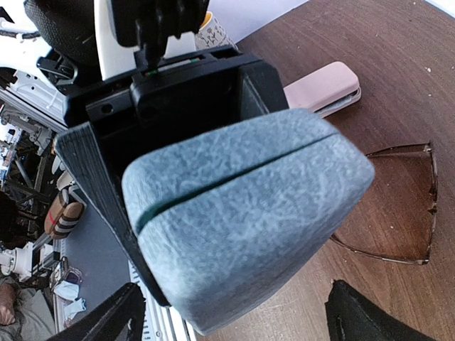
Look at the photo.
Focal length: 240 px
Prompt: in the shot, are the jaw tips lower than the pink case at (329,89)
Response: Yes.

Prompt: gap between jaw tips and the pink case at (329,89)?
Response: Roughly 31.9 cm.

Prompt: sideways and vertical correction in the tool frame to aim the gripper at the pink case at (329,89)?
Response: Right by 14.2 cm and up by 6.6 cm.

